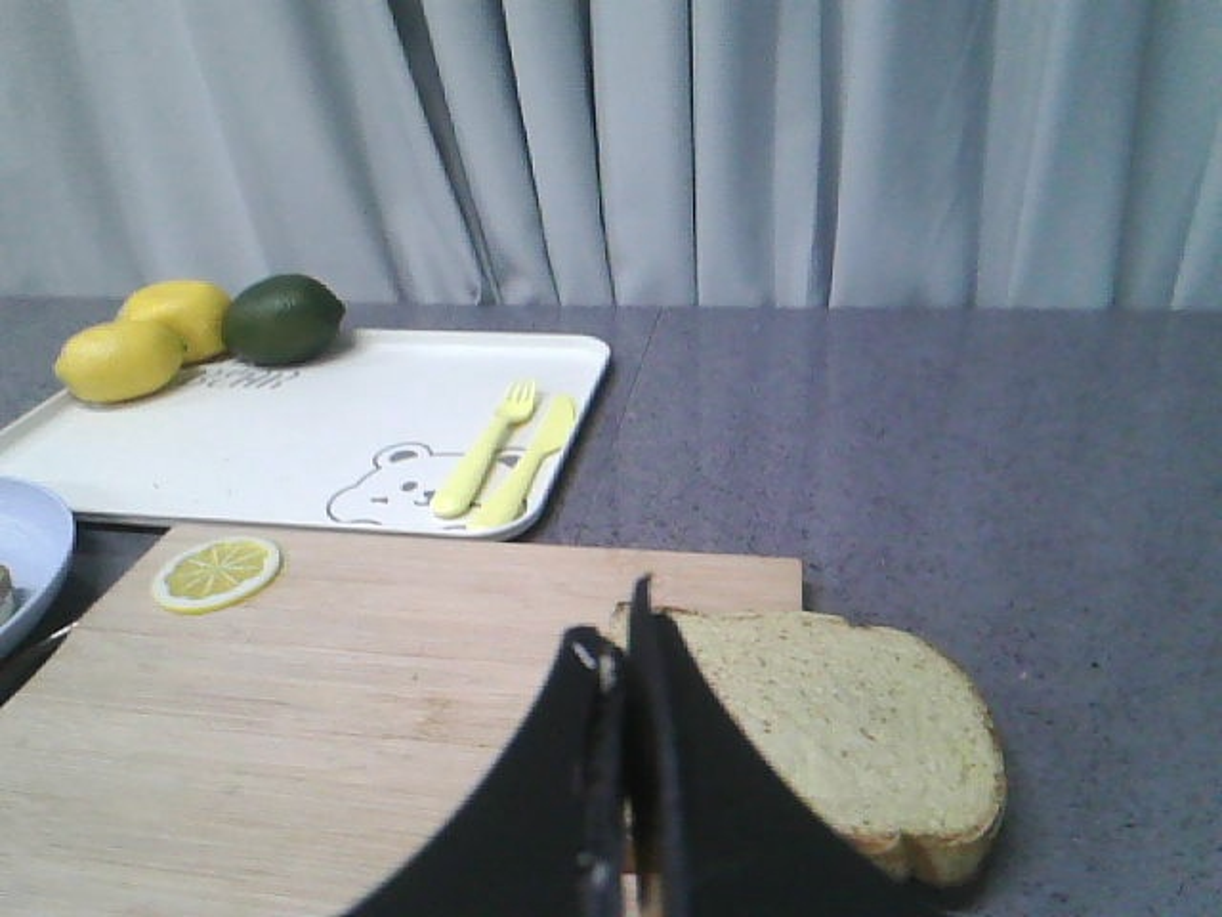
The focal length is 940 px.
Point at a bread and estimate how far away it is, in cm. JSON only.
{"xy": [867, 721], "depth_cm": 33.8}
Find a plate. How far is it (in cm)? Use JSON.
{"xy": [35, 520], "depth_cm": 50.1}
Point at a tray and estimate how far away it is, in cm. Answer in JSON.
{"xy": [340, 440], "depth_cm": 60.6}
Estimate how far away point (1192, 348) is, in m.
0.667
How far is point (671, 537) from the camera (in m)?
0.497
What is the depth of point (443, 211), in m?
0.783
